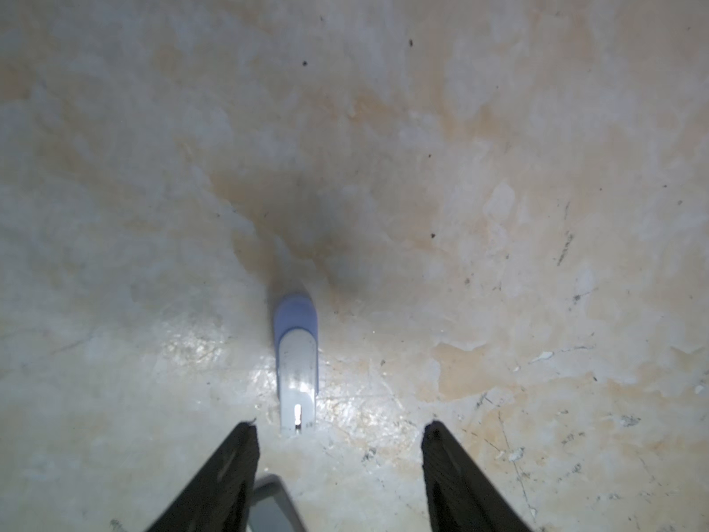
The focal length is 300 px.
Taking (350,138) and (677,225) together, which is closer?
(350,138)

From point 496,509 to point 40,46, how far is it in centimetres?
18.1

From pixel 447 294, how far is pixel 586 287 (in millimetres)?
79

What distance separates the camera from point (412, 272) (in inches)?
5.41

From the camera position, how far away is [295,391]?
0.127 metres

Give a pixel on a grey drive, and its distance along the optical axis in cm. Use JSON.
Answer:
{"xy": [271, 506], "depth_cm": 13.9}

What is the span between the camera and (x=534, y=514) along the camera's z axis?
179 mm

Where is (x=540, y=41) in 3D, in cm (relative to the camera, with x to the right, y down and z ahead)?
(8.1, -9.2, 13.2)

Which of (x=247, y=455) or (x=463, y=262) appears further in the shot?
(x=463, y=262)

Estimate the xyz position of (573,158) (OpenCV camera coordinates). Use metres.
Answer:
(0.104, -0.048, 0.145)

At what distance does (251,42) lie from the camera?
4.31 inches

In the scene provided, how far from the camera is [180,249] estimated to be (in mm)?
116

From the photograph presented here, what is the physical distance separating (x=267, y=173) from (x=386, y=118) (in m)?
0.053

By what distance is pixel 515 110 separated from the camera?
0.443 feet

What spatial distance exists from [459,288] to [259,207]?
97 mm

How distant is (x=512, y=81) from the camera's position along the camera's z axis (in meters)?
0.132

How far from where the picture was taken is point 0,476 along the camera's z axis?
11.5 cm

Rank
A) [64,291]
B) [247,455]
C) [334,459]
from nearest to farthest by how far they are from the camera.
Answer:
[247,455] < [64,291] < [334,459]
